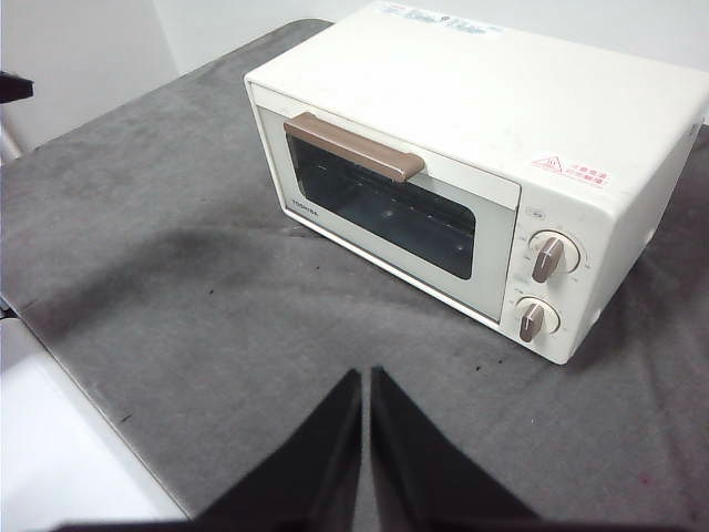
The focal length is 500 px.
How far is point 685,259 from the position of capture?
1.761 ft

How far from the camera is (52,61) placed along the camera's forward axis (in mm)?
1305

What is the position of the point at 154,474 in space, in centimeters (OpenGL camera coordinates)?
(-17.9, -18.1, -43.1)

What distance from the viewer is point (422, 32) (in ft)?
1.684

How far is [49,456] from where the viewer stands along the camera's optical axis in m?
0.452

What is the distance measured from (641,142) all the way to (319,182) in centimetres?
31.9

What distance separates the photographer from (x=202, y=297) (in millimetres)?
565

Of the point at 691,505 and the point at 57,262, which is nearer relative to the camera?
the point at 691,505

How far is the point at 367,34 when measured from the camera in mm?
521

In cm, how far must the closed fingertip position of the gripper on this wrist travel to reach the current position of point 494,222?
28.6

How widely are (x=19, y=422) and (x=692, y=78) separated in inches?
26.56

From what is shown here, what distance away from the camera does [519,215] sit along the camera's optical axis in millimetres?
360

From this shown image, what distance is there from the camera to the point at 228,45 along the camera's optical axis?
1314 mm

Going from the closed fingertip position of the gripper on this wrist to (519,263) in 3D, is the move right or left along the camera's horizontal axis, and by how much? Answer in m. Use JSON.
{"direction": "right", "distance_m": 0.120}

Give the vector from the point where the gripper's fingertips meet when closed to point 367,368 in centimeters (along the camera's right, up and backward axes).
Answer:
(0.3, -7.1, -36.0)

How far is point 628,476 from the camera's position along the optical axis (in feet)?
1.297

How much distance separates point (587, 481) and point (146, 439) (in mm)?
377

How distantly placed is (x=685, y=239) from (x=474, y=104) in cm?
31.9

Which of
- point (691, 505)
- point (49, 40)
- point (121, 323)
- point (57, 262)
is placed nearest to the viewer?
point (691, 505)

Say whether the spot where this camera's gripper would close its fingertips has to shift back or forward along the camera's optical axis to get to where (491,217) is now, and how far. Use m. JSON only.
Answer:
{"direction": "forward", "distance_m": 0.261}

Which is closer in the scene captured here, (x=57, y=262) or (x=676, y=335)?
(x=676, y=335)

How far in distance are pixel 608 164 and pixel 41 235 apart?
2.197 feet

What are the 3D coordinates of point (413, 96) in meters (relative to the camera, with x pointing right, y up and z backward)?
(0.043, 0.144, -0.430)

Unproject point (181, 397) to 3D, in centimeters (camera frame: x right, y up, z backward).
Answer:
(-17.4, -12.7, -48.0)

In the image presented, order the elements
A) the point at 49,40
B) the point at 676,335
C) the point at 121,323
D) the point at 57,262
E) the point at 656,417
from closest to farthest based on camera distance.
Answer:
the point at 656,417 < the point at 676,335 < the point at 121,323 < the point at 57,262 < the point at 49,40

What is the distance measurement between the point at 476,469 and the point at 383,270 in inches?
19.27

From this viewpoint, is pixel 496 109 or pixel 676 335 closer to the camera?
pixel 496 109
